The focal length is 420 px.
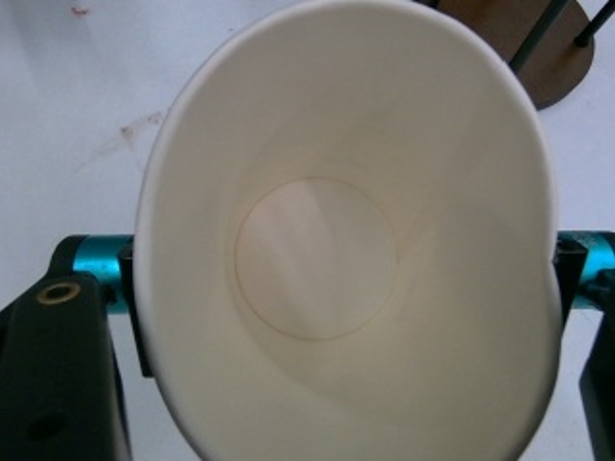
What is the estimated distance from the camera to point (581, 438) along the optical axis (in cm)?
18.9

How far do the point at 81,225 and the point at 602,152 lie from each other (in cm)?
28.3

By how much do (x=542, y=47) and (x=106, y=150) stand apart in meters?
0.254

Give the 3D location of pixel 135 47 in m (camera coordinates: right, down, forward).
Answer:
(-0.102, -0.108, 0.243)

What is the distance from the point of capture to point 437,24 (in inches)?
2.82

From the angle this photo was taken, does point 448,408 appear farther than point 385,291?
No

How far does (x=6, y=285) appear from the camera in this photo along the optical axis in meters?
0.196

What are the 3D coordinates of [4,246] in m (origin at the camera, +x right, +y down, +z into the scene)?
(-0.150, 0.008, 0.202)

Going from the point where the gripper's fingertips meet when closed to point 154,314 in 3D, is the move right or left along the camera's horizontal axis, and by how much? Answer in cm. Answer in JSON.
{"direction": "left", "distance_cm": 3.0}

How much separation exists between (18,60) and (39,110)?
37 millimetres

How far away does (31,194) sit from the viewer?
0.694 ft

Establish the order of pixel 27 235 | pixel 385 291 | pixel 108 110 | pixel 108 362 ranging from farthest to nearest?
pixel 108 110, pixel 27 235, pixel 385 291, pixel 108 362

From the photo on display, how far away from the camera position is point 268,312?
110 millimetres

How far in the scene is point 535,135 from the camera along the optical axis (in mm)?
73

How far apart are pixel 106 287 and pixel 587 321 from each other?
220mm

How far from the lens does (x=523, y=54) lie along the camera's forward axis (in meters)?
0.209

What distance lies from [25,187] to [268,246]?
0.559ft

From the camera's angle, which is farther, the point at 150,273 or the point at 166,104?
the point at 166,104

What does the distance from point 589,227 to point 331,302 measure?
0.180 metres

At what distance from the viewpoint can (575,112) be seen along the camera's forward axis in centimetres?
24.3

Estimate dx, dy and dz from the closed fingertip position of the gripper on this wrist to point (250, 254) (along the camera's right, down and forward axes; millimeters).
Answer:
(-22, 0, -1)

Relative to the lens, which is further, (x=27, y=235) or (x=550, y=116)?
(x=550, y=116)

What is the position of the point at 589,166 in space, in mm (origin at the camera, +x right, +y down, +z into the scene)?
(156, -36, 233)

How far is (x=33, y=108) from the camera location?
8.94 inches

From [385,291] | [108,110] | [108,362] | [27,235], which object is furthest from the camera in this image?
[108,110]

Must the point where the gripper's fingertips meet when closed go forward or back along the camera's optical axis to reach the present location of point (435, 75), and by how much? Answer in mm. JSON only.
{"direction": "back", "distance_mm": 33}

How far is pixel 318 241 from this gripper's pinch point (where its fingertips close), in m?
0.005
